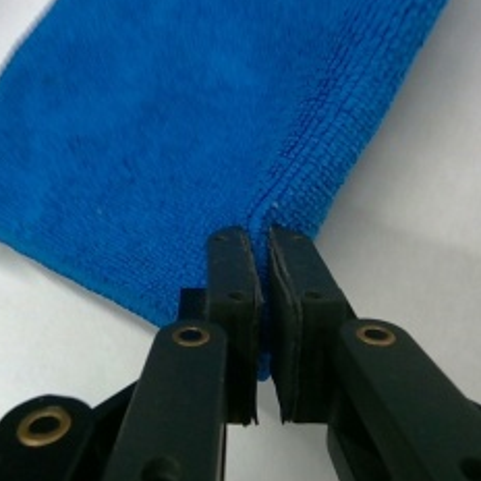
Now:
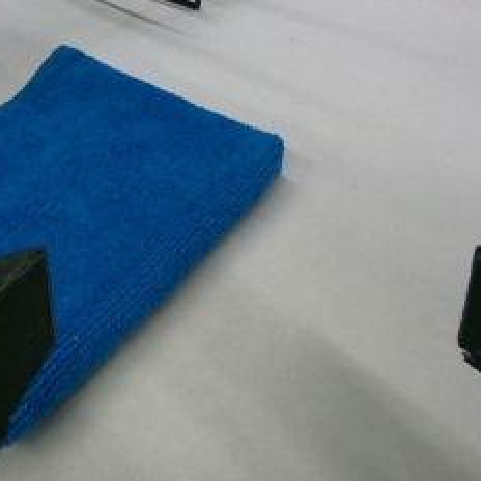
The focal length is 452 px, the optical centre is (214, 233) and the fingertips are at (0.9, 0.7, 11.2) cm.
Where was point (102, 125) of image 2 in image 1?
out of view
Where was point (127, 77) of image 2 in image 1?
out of view
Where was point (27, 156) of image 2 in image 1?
[135, 26]
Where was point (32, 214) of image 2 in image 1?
[181, 92]
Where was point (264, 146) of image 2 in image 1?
out of view
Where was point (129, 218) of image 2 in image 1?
[303, 48]
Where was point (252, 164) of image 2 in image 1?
out of view
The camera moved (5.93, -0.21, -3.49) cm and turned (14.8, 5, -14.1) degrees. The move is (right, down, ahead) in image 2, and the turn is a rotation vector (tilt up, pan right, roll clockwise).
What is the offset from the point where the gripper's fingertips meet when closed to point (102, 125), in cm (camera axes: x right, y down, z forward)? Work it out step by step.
In image 1: out of view, so can't triangulate
Depth by eye ~ 21.6 cm
Right of the camera = (x - centre x) * depth / focal length = (102 - 214) * 21.6 / 452 = -5.4 cm
Down from the camera = (y - centre y) * depth / focal length = (125 - 233) * 21.6 / 452 = -5.2 cm
From the fingertips = (right, down, depth) - fingertips = (-5.4, -5.2, 21.6) - (0.9, 0.7, 11.2) = (-6.3, -5.9, 10.4) cm
Between the fingers? no
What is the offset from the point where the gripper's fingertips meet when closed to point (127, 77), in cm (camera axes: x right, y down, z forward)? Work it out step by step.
In image 1: out of view, so can't triangulate
Depth by eye ~ 22.8 cm
Right of the camera = (x - centre x) * depth / focal length = (127 - 214) * 22.8 / 452 = -4.4 cm
Down from the camera = (y - centre y) * depth / focal length = (77 - 233) * 22.8 / 452 = -7.9 cm
From the fingertips = (right, down, depth) - fingertips = (-4.4, -7.9, 22.8) - (0.9, 0.7, 11.2) = (-5.3, -8.6, 11.6) cm
Between the fingers? no
